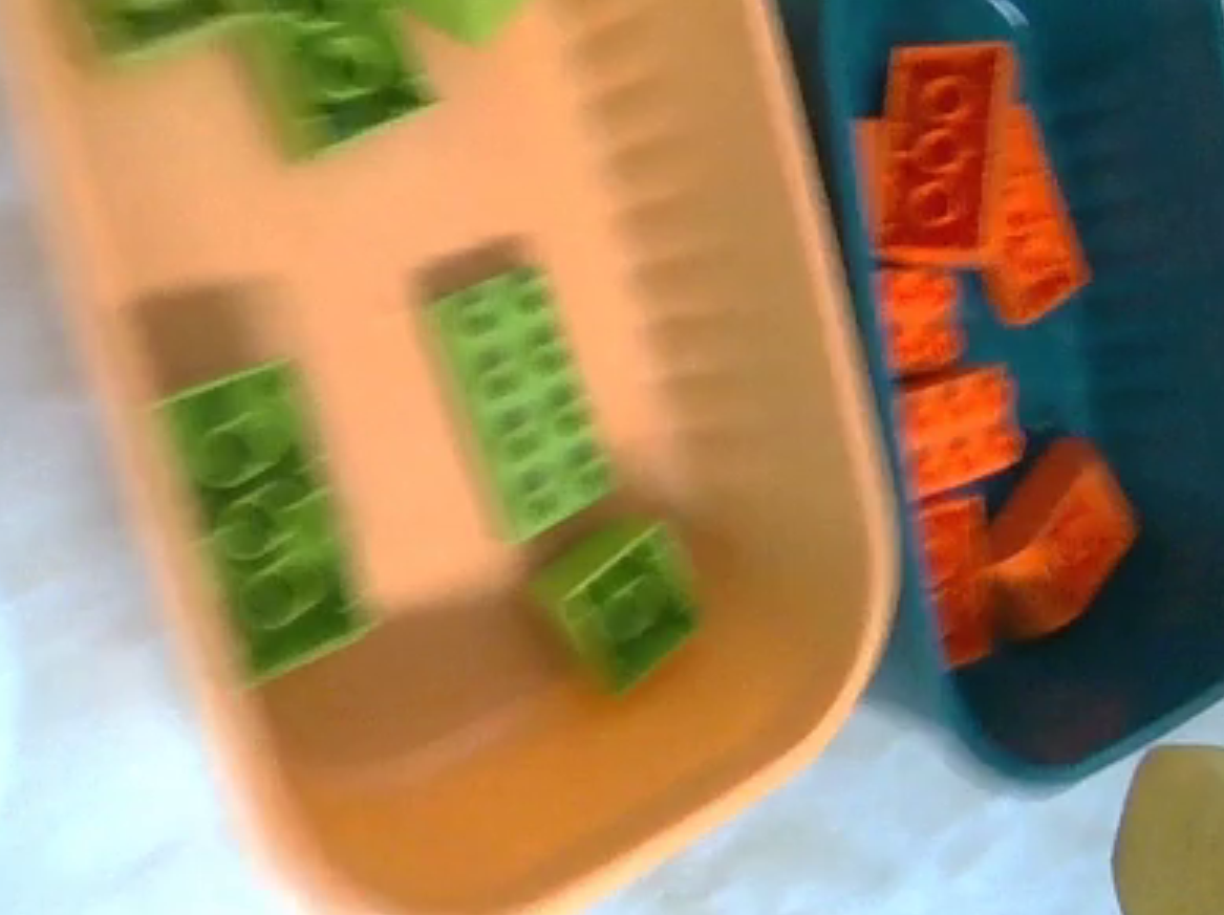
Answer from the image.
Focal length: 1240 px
<question>Is the orange lego near (945, 92) more than 1 centimeter wide?
A: No
B: Yes</question>
<answer>B</answer>
<question>To get the orange lego near (945, 92) onto the orange brick near (951, 523), is the required image direction down or up?
A: down
B: up</question>
<answer>A</answer>
<question>Which direction must the orange lego near (945, 92) be moved, horizontally, to be centred in the photograph?
A: right
B: left</question>
<answer>B</answer>
